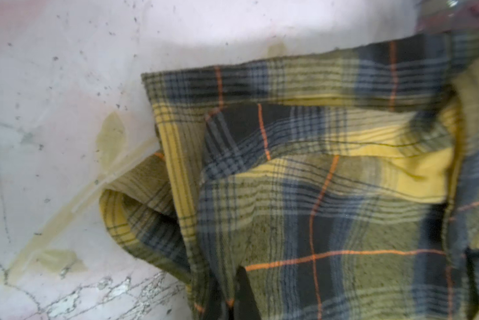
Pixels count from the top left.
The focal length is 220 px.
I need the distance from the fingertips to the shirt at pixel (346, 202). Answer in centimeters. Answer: 7.3
